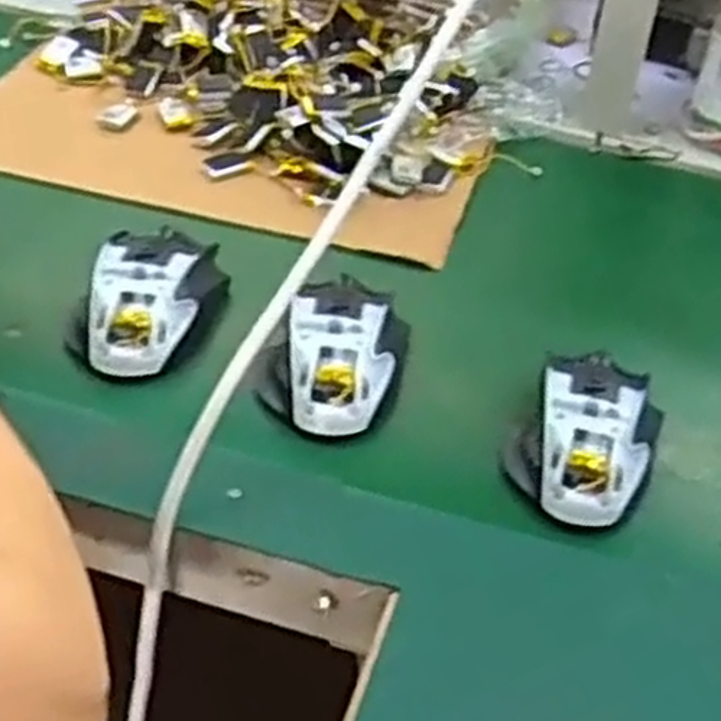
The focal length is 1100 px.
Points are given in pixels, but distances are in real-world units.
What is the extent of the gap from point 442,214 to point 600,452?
0.254m

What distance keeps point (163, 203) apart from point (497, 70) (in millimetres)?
309

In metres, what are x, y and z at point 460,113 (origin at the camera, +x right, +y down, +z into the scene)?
(0.077, -0.190, 0.834)

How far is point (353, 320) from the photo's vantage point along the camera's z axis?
600 mm

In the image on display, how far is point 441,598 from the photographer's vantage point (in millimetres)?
537

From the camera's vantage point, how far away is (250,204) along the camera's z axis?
2.435 ft

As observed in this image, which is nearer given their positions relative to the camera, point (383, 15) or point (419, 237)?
point (419, 237)

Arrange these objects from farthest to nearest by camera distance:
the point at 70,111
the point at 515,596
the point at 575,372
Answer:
the point at 70,111, the point at 575,372, the point at 515,596

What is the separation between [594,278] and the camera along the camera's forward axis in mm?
833

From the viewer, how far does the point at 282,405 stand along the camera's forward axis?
1.932ft

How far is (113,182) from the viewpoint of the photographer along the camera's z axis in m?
0.753

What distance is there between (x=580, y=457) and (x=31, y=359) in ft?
0.975

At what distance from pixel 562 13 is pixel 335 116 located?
0.375 meters

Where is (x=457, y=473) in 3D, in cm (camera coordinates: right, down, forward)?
(5.0, 5.7, 57.0)

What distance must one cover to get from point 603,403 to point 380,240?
21.8 cm

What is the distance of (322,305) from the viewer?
605 millimetres

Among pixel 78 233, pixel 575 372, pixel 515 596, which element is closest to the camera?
pixel 515 596

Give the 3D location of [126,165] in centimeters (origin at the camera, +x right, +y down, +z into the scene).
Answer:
(-16.1, -13.5, 76.9)

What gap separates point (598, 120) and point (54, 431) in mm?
501

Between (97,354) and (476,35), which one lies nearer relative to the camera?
(97,354)

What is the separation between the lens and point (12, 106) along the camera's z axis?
0.808 m

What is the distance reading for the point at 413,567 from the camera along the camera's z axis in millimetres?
543
